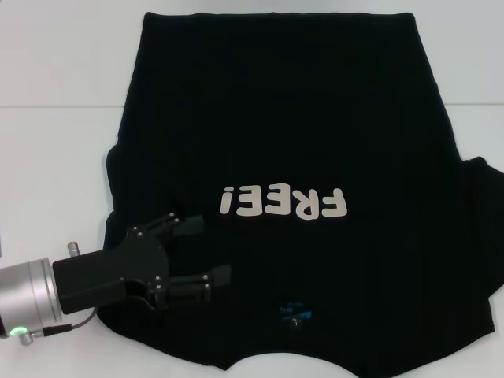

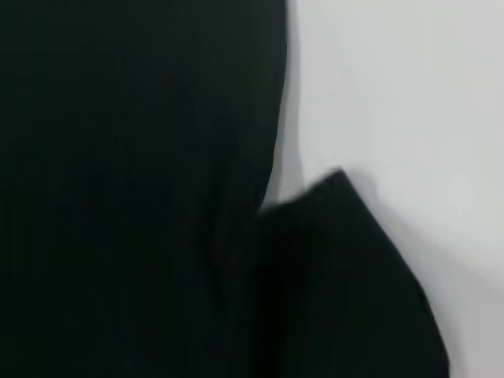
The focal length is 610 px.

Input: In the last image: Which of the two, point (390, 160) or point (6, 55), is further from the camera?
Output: point (6, 55)
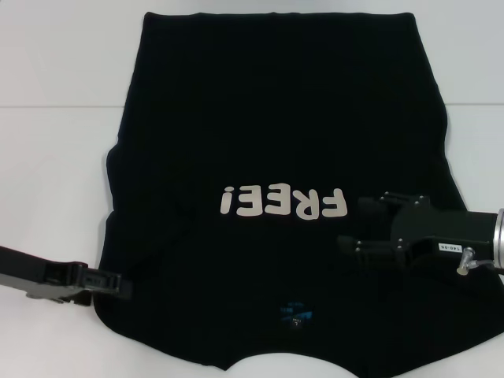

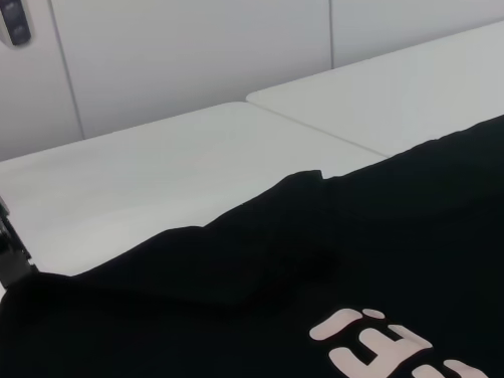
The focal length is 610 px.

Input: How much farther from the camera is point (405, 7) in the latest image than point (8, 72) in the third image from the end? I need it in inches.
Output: 22.5
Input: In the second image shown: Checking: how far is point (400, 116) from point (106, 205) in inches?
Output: 6.0
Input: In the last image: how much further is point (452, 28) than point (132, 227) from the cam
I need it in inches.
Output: 19.5
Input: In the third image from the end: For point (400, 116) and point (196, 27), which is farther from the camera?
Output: point (196, 27)
